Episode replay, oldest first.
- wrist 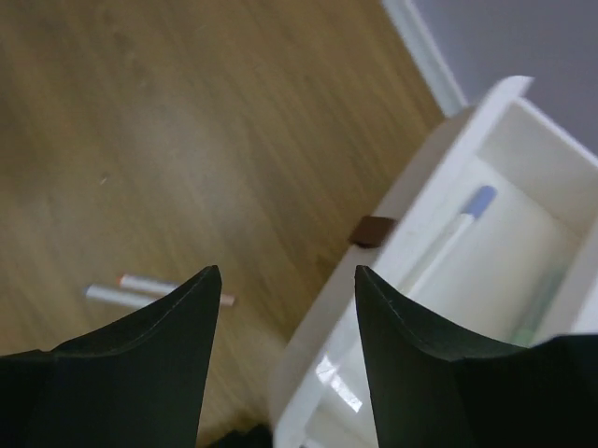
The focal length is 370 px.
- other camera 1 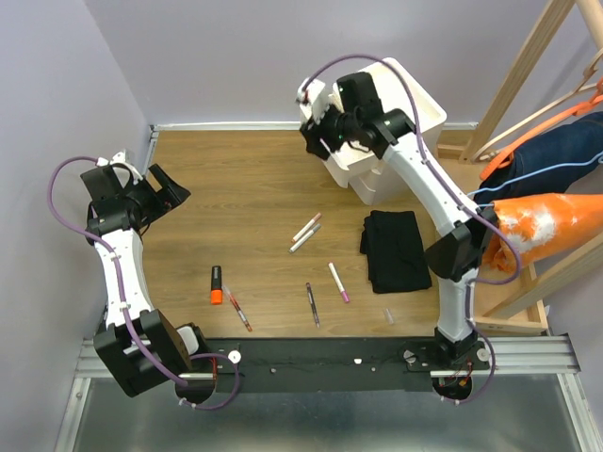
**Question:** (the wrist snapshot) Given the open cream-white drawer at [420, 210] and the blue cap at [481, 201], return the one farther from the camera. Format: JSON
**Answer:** {"value": "blue cap"}

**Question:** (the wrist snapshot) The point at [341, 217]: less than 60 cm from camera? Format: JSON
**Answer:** {"value": true}

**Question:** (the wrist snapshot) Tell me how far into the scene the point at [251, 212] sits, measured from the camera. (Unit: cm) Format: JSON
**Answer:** {"value_cm": 41.8}

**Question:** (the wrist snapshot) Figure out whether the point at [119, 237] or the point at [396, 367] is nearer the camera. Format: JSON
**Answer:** {"value": "point at [396, 367]"}

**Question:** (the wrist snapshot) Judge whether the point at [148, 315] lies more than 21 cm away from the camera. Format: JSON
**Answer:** {"value": false}

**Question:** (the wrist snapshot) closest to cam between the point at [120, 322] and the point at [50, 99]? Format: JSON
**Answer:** {"value": "point at [120, 322]"}

